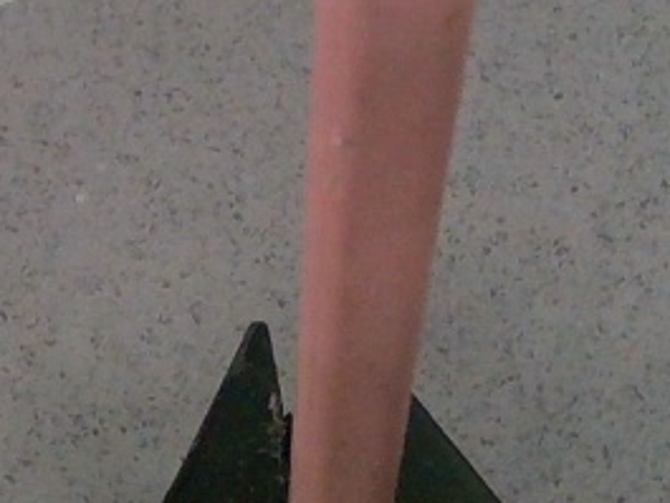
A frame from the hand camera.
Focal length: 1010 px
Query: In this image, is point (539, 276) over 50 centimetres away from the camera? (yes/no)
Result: no
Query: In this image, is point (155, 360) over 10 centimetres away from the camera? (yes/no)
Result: yes
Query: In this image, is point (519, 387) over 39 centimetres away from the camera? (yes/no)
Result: no
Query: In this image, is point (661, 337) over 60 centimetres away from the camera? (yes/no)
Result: no
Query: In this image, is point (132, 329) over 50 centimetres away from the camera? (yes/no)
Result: no
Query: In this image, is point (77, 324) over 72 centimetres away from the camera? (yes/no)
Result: no
